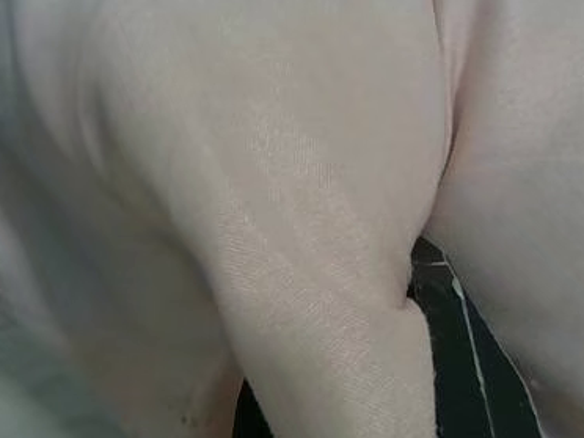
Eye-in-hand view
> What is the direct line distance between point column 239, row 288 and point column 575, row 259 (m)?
0.047 metres
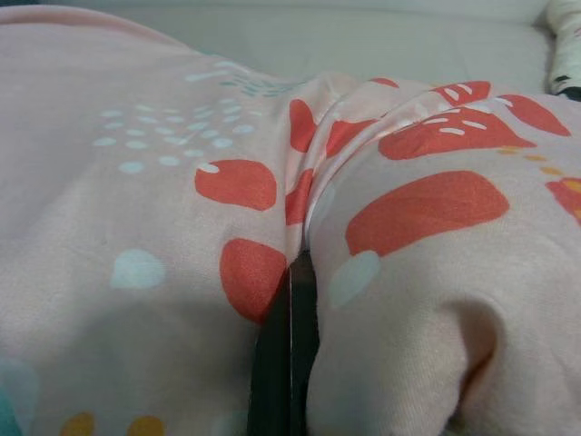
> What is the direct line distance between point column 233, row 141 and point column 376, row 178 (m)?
0.054 metres
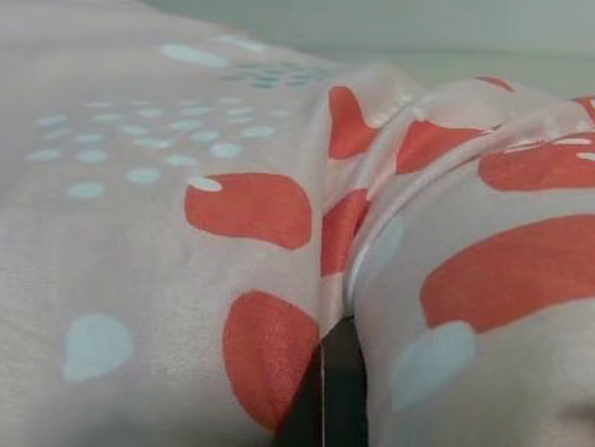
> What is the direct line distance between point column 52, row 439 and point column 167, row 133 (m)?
0.074 metres
